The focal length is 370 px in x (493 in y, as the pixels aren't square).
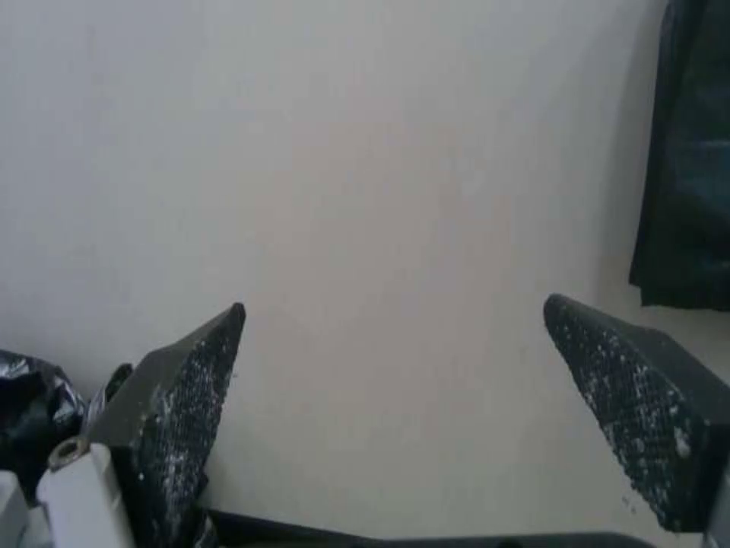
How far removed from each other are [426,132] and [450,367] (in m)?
0.23

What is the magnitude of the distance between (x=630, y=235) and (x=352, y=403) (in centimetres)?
38.5

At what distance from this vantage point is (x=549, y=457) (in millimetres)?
518

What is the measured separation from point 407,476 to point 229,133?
17.41 inches

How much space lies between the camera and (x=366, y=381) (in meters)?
0.52

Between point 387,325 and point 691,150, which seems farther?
point 387,325

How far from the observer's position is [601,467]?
1.668 feet

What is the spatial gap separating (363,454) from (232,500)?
25.6 centimetres

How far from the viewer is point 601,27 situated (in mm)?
374

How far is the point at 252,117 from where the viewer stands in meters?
0.46

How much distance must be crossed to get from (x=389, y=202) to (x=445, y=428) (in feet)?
0.84

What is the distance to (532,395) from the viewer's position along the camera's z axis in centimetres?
49.6

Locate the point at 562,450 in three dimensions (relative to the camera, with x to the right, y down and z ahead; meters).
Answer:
(0.276, 0.179, 0.513)

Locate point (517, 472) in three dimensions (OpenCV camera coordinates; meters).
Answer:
(0.222, 0.209, 0.533)

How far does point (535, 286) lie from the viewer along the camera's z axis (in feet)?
1.49

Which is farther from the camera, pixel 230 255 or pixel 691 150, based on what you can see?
pixel 230 255

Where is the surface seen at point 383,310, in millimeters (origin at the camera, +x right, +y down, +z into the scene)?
(26, 31, 491)

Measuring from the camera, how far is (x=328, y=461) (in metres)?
0.57

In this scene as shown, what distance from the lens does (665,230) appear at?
0.37 metres

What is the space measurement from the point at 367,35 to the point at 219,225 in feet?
0.87
